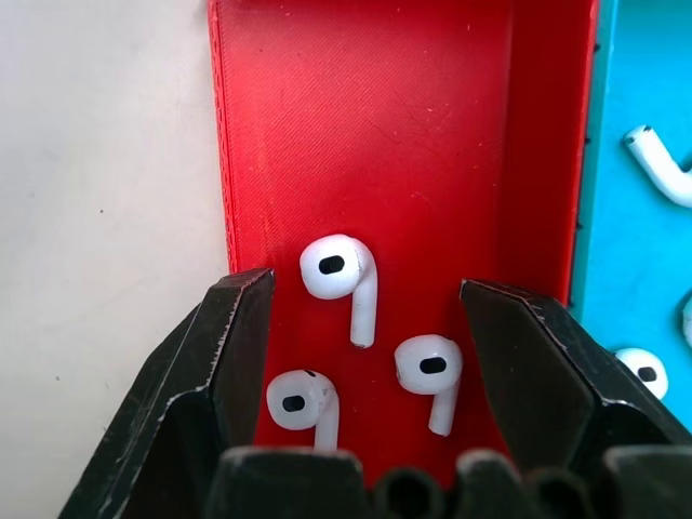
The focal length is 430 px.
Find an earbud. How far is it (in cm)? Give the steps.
Pixel: (337, 265)
Opposite edges: (314, 242), (376, 314)
Size in pixels = sqrt((376 - 314)^2 + (314 - 242)^2) = 95 px
Physical size ≈ 2.4 cm
Distance from the camera = focal length * physical size / size in pixels = 430 * 2.4 / 95 = 10.9 cm
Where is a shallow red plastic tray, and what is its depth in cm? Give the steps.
Pixel: (412, 127)
Opposite edges: (228, 242), (572, 242)
Size in pixels = 572 - 228 = 344 px
Physical size ≈ 7.7 cm
Distance from the camera = focal length * physical size / size in pixels = 430 * 7.7 / 344 = 9.6 cm
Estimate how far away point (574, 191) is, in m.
0.08
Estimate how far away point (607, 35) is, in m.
0.08
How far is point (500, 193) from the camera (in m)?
0.11
